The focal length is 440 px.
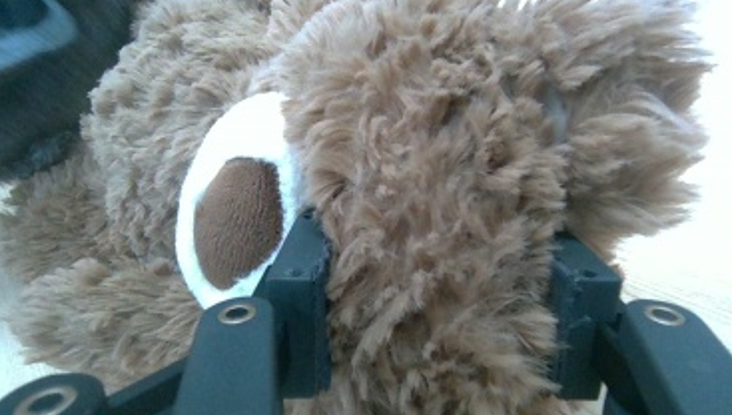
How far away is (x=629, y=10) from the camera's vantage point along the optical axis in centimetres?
7.4

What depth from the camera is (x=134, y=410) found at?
0.196 ft

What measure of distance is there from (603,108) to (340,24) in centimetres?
5.3

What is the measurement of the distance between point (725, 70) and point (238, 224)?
0.854ft

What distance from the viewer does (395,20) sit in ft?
0.266

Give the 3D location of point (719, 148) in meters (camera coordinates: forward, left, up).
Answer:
(0.179, -0.152, 0.025)

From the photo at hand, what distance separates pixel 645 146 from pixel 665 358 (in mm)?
36

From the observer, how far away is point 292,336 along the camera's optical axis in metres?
0.071

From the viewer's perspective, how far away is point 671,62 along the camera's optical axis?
74 millimetres

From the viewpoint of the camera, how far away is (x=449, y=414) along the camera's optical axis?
0.073 meters

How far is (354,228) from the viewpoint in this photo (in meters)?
0.075

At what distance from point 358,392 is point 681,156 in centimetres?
7.0

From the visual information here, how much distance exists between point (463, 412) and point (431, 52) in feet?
0.206

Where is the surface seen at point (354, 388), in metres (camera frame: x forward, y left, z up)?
(0.076, 0.002, -0.032)

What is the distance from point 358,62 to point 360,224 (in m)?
0.030

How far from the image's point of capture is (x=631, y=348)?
60 millimetres

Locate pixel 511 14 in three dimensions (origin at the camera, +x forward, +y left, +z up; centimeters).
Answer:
(7.9, -2.7, 3.5)

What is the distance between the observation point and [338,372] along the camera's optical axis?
76mm
